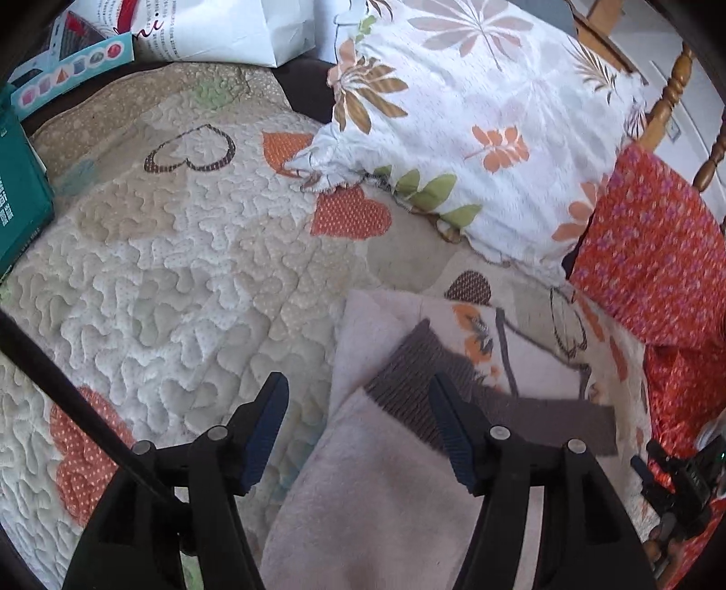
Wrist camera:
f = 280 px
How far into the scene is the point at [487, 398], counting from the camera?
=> Approximately 21.6 centimeters.
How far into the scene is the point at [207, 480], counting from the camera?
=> Approximately 5.3 centimeters.
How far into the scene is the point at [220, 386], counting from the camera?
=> Approximately 15.5 centimeters.
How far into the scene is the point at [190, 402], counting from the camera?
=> Approximately 14.0 centimeters.
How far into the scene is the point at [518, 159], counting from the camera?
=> Approximately 26.0 centimeters.
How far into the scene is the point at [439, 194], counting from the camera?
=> Approximately 29.9 centimeters.
